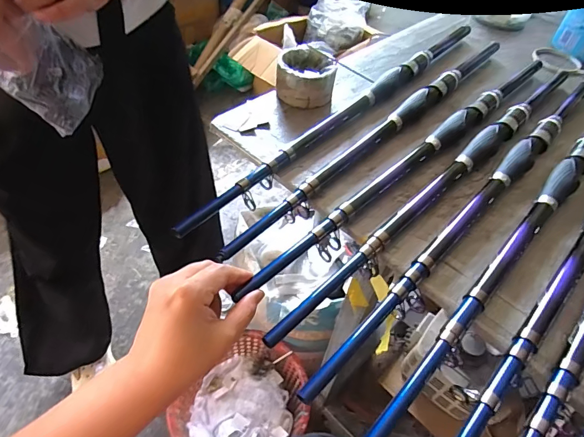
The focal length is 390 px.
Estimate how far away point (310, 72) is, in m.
0.53
